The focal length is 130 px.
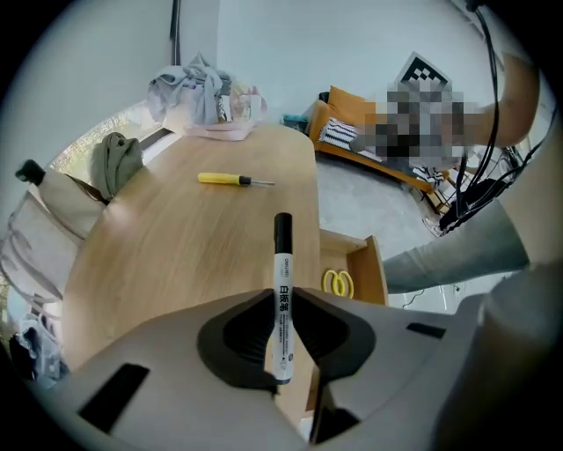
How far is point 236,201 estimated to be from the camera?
0.756 ft

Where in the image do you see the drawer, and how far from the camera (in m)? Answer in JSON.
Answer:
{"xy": [369, 265], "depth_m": 0.270}

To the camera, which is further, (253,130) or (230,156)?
(253,130)

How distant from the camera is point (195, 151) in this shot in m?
0.32

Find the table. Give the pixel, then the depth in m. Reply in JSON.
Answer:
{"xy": [177, 239], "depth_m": 0.174}

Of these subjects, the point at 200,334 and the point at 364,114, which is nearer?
the point at 200,334

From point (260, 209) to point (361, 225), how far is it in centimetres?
85.0

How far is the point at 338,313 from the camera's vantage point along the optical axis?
62 mm

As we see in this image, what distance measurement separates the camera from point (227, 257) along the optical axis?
0.17m

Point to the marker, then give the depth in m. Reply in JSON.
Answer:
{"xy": [281, 265], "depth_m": 0.107}

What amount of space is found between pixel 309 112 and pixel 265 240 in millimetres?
1769

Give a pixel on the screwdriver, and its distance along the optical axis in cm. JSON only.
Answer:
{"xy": [230, 179], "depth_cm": 24.3}

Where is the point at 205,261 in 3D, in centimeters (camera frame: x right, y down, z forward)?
(-10.4, 5.0, 16.4)

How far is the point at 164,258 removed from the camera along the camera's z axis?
154 millimetres

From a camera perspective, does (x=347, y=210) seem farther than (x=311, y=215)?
Yes

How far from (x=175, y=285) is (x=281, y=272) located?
0.15m

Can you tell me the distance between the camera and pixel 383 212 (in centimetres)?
96.3

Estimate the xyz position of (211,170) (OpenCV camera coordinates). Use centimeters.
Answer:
(-16.2, -12.6, 27.5)

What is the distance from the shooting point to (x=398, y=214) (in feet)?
3.25

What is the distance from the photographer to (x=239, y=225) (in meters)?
0.20

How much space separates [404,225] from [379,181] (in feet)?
1.83
